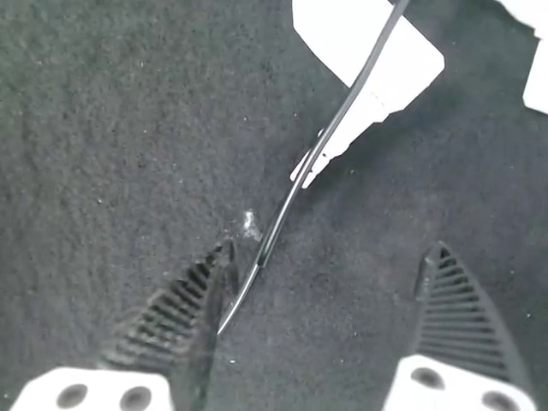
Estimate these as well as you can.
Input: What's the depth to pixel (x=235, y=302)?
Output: 15.9 cm
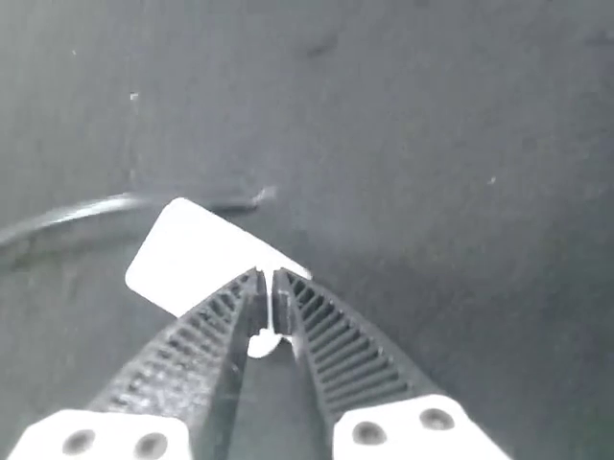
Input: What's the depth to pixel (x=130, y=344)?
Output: 14.9 cm
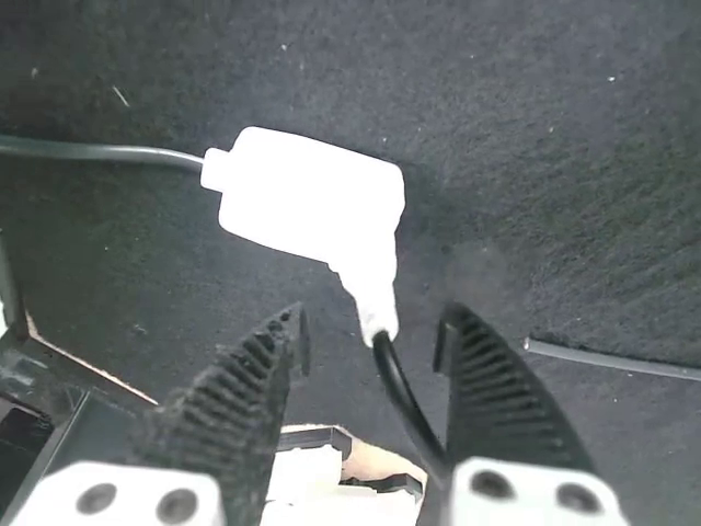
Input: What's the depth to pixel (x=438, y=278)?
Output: 17.3 cm
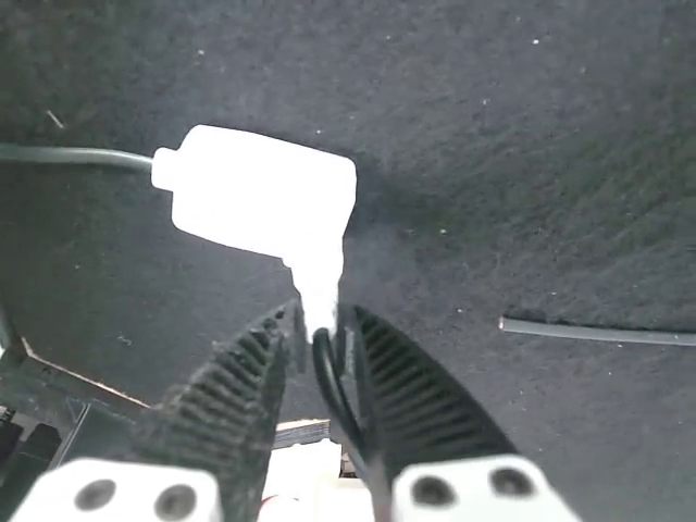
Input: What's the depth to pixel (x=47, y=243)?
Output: 17.2 cm
